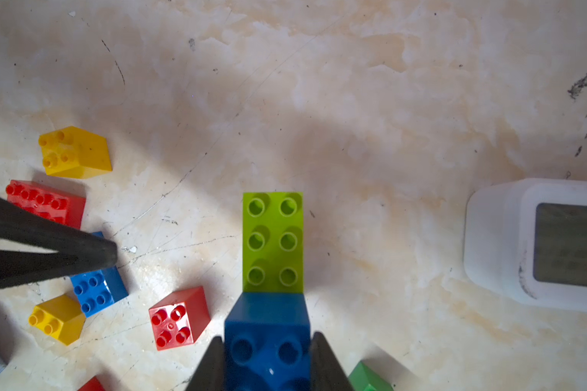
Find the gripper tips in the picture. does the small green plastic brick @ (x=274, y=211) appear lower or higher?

Higher

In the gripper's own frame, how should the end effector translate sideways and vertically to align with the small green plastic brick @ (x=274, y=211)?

Right by 0.6 cm and up by 2.8 cm

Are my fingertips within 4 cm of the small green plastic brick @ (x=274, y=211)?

No

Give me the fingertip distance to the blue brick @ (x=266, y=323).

1.4 cm

